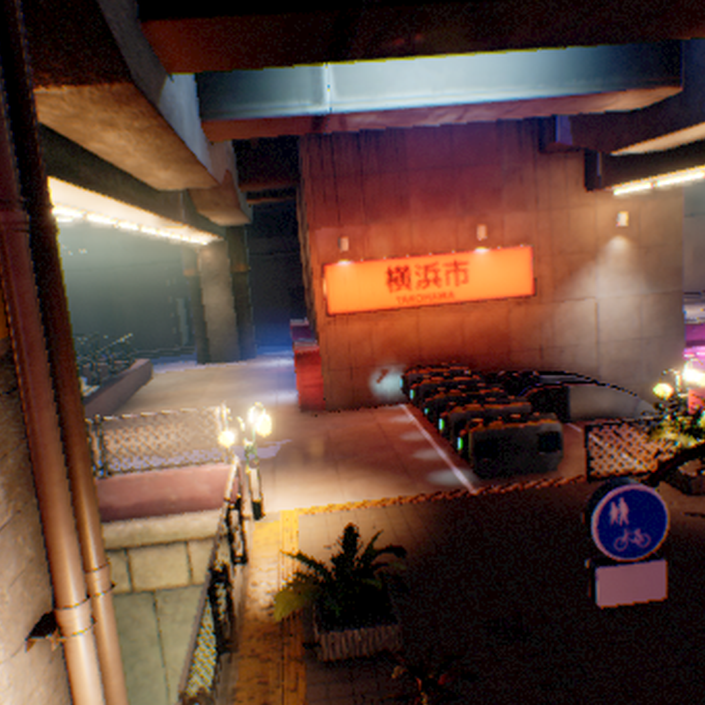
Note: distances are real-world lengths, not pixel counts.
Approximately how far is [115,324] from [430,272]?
32.3m

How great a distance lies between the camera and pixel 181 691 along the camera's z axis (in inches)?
236

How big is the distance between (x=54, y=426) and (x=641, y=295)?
2136 cm

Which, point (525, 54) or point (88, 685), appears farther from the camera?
point (525, 54)

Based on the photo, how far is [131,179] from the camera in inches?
502

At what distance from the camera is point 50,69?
6.32 metres

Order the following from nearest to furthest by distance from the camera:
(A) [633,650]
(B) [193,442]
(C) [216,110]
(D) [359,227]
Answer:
(A) [633,650] → (C) [216,110] → (B) [193,442] → (D) [359,227]

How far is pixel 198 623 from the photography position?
280 inches

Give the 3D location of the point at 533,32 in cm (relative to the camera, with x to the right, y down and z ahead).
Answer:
(243, -432, 903)

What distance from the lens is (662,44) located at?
13.4m

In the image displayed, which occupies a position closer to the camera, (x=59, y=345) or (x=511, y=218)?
(x=59, y=345)

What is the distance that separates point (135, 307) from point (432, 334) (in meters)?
29.8

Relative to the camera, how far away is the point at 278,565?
10863 millimetres

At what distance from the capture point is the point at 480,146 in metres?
20.9

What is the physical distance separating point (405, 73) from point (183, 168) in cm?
467

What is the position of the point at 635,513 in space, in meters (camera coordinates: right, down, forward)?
(1.94, 1.10, 4.57)

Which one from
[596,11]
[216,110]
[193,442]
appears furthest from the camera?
[193,442]

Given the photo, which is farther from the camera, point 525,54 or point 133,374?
point 133,374

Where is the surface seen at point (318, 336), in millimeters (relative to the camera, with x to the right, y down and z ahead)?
(-1132, -516, 21544)

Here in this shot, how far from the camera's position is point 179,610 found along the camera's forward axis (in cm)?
1348

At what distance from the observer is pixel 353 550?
8.59 meters

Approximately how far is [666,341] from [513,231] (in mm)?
6526

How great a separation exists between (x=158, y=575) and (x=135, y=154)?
26.7 ft
